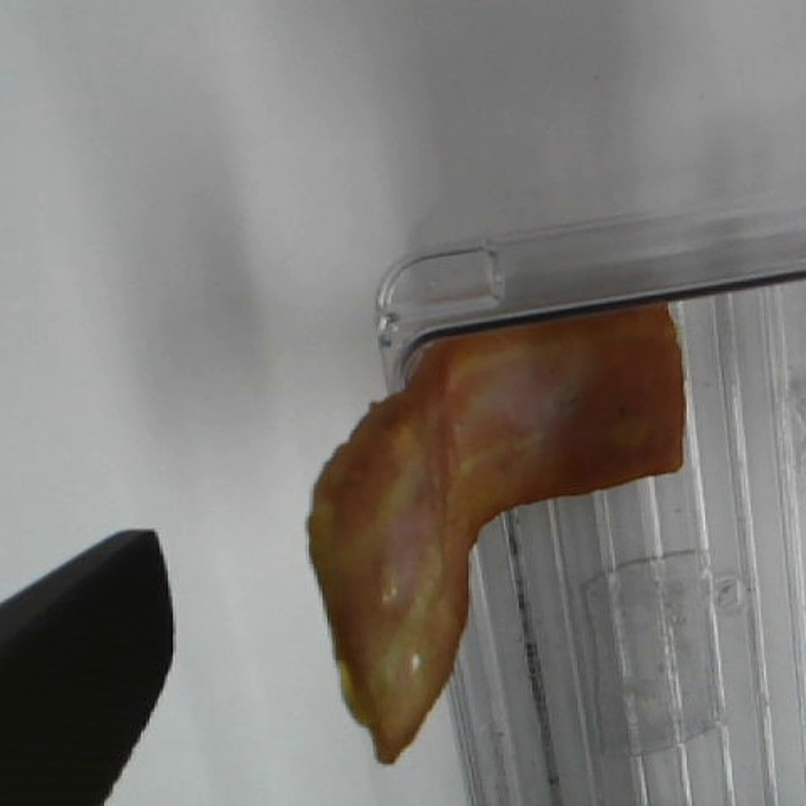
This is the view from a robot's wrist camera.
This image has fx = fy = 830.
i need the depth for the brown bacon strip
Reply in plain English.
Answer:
The depth of the brown bacon strip is 185 mm.
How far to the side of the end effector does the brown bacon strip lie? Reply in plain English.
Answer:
The side offset from the fingertips to the brown bacon strip works out to 6 mm right.
